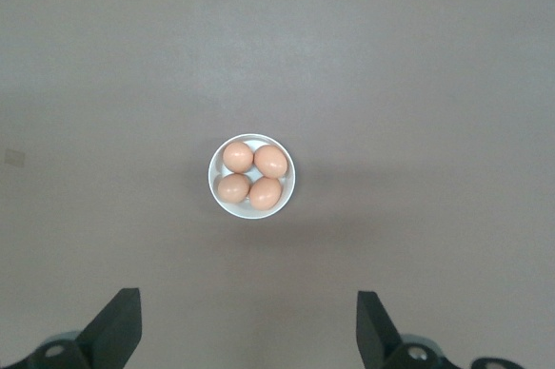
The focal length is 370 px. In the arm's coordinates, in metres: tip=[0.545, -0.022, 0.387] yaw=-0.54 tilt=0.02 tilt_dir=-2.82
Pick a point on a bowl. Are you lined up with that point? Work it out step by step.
Bowl: pixel (250, 174)
Going straight down, the gripper lands at: (269, 176)
Offset right in the picture ≈ -0.027 m
Offset up in the picture ≈ -0.001 m
Picture right, in the arm's axes = (cos(yaw), sin(yaw)) = (cos(-0.54), sin(-0.54)) = (0.858, -0.514)
Picture up, in the arm's axes = (-sin(yaw), cos(yaw)) = (0.514, 0.858)
Move = offset right × picture right + offset up × picture up = -0.027 × (0.858, -0.514) + (-0.001) × (0.514, 0.858) = (-0.024, 0.013) m
New position = tip + move = (0.545, -0.022) + (-0.024, 0.013) = (0.521, -0.009) m
Distance to move = √((-0.024)² + 0.013²) = 0.027 m
Lined up (within 0.02 m)? 0.027 ≥ 0.02, so no
